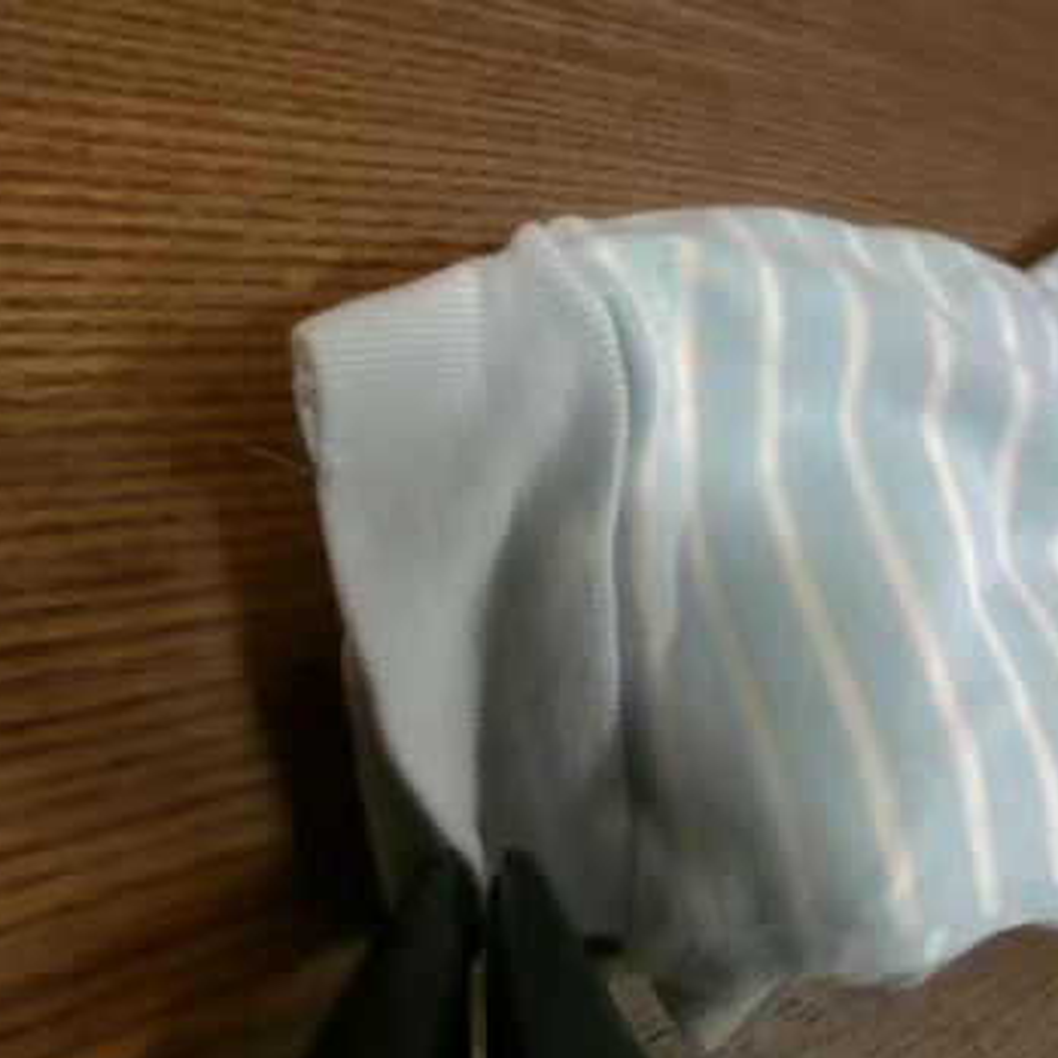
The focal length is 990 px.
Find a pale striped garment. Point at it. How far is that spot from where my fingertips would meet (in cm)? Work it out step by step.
Where the fingertips would meet: at (478, 898), depth ≈ 9.5 cm
Pale striped garment: at (874, 542), depth ≈ 10.3 cm
Ahead = object depth - fingertip depth = 10.3 - 9.5 = 0.8 cm
Right of the fingertips ≈ 4.1 cm
Down from the fingertips ≈ -3.4 cm
Straight-line distance = sqrt(ahead^2 + right^2 + down^2) = sqrt(0.8^2 + 4.1^2 + (-3.4)^2) = 5.4 cm
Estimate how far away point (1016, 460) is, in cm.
11.6
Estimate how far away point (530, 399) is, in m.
0.095
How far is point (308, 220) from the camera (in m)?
0.102
